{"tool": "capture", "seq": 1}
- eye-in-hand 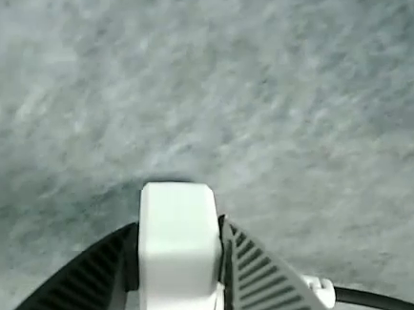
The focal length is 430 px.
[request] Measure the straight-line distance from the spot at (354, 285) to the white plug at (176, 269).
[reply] 8.2 cm
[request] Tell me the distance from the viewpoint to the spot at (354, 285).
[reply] 16.5 cm
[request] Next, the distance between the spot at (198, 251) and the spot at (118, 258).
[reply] 2.1 cm
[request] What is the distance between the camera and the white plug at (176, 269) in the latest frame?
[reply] 11.5 cm
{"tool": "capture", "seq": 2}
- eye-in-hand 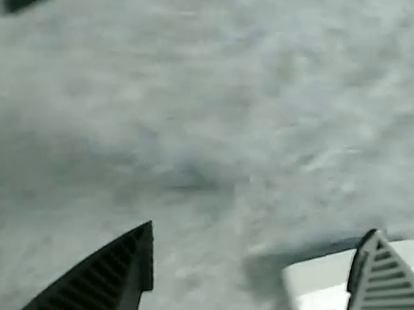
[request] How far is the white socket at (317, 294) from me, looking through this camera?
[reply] 16.1 cm
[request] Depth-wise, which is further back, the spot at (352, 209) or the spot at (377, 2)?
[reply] the spot at (352, 209)
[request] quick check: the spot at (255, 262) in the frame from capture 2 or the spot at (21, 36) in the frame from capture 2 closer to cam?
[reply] the spot at (21, 36) in the frame from capture 2
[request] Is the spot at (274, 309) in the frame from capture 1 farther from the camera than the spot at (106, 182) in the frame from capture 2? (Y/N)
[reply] N
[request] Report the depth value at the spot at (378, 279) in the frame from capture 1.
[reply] 16.5 cm
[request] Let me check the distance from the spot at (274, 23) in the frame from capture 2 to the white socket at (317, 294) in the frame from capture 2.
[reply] 9.7 cm
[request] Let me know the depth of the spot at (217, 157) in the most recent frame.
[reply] 15.0 cm
